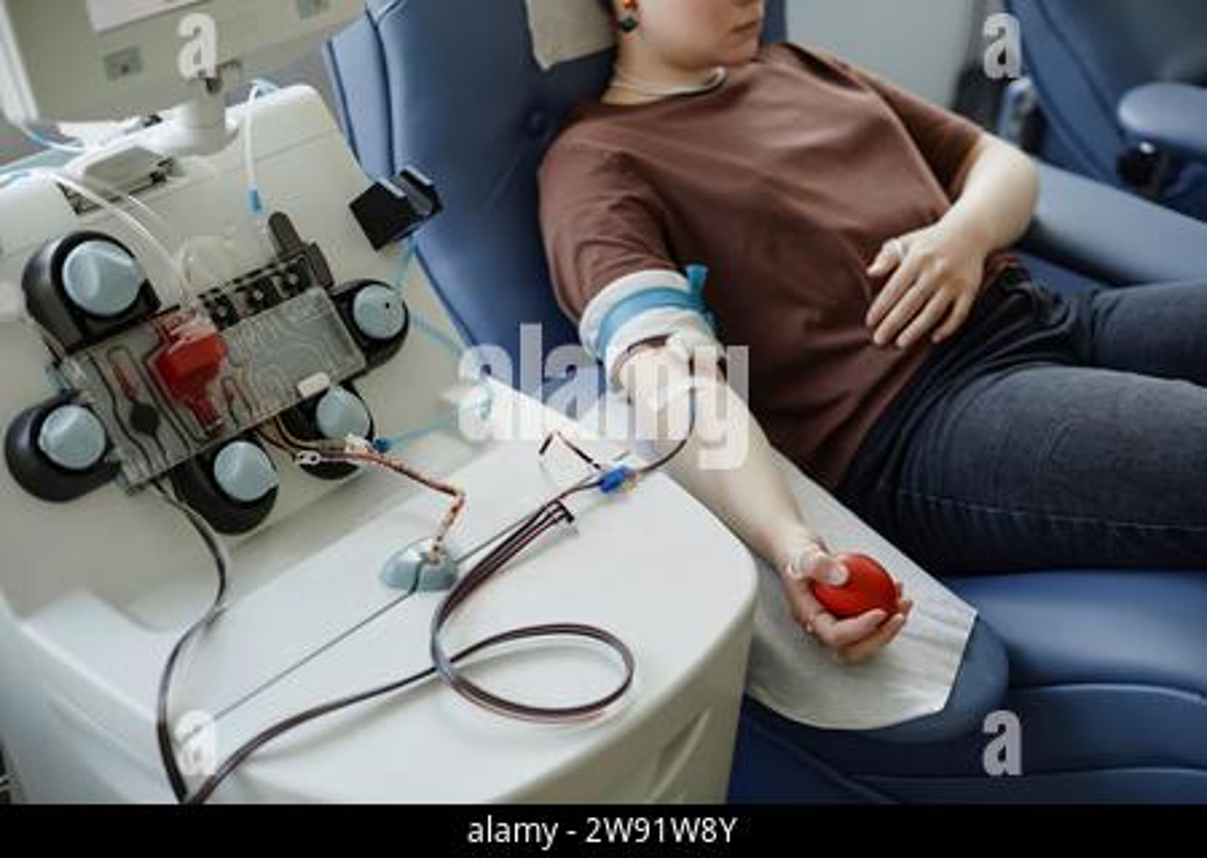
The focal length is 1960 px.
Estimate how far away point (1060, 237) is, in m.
2.119
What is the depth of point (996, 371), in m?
1.888
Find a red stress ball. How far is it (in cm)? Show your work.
Pixel: (859, 591)
Endpoints: (814, 593), (894, 585)
Apparent span = √((894 − 814)² + (593 − 585)²) = 80 px
Real span ≈ 6.5 cm
Distance from the camera = focal length × real span ÷ apparent span = 1960 × 6.5 ÷ 80 = 159.2 cm
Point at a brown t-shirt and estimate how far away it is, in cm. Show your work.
Pixel: (765, 226)
Endpoints: (578, 108), (932, 344)
Apparent span = √((932 − 578)² + (344 − 108)²) = 425 px
Real span ≈ 40.8 cm
Distance from the camera = focal length × real span ÷ apparent span = 1960 × 40.8 ÷ 425 = 188.2 cm
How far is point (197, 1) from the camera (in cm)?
144.2
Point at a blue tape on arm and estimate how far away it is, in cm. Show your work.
Pixel: (655, 304)
Endpoints: (599, 331), (706, 282)
Apparent span = √((706 − 599)² + (331 − 282)²) = 118 px
Real span ≈ 10.5 cm
Distance from the camera = focal length × real span ÷ apparent span = 1960 × 10.5 ÷ 118 = 174.4 cm
